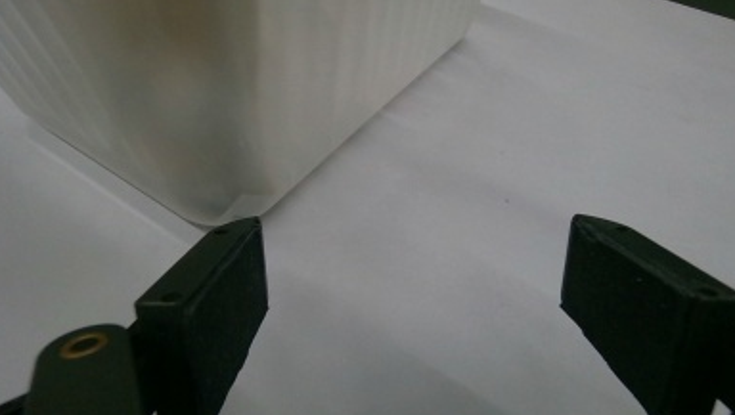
Q: How far does the spot at pixel (x=458, y=394) lie from the point of view of this shot?
[A] 127mm [B] 66mm [C] 244mm [D] 34mm
A: A
Q: What depth would a depth sensor at the camera report for the spot at pixel (x=106, y=377)?
[A] 53mm [B] 90mm
A: A
Q: quick check: the spot at pixel (x=513, y=404) or the spot at pixel (x=554, y=31) closer to cam?
[A] the spot at pixel (x=513, y=404) [B] the spot at pixel (x=554, y=31)
A: A
Q: Please determine how far apart the spot at pixel (x=513, y=404) and the spot at pixel (x=106, y=377) are.
[A] 517mm [B] 114mm [C] 243mm
A: B
